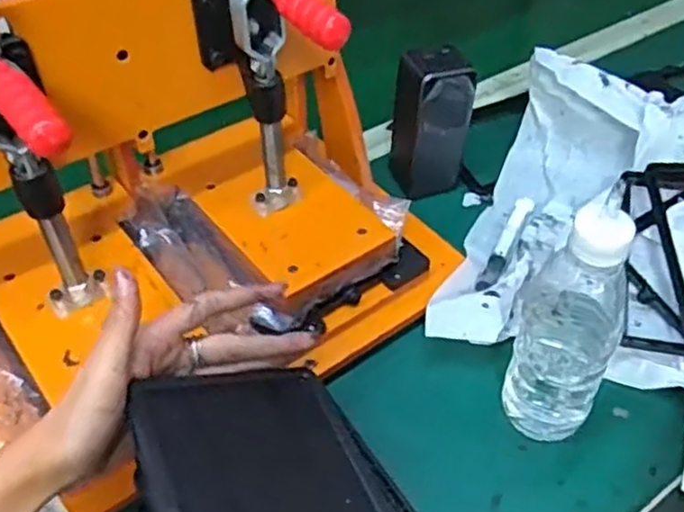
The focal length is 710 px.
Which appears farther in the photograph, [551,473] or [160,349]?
[551,473]

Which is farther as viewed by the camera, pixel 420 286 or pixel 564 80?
pixel 564 80

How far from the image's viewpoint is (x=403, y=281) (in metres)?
0.559

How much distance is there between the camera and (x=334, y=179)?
1.999 feet

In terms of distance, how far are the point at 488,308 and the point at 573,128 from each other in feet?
0.803

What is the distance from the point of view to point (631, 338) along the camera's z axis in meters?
0.536

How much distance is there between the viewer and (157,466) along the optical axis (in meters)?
0.361

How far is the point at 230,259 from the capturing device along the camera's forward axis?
53.4 centimetres

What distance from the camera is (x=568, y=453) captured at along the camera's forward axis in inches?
19.06

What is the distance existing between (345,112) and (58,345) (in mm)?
285

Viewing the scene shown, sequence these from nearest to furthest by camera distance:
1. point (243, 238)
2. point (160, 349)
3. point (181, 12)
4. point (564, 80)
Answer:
point (160, 349) → point (181, 12) → point (243, 238) → point (564, 80)

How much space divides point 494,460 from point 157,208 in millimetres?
326

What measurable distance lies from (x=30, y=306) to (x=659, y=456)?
44.4 cm

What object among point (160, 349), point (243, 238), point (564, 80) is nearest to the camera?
point (160, 349)

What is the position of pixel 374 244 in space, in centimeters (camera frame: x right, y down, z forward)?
(2.5, -0.9, 54.3)

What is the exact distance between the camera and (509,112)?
74.8 centimetres

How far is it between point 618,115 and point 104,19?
1.388ft

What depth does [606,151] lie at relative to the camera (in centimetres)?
65.2

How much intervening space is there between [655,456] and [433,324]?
180mm

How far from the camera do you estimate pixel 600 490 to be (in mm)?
462

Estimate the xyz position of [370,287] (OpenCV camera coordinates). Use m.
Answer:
(0.022, 0.024, 0.546)

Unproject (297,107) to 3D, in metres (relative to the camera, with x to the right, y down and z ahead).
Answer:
(-0.038, -0.131, 0.635)
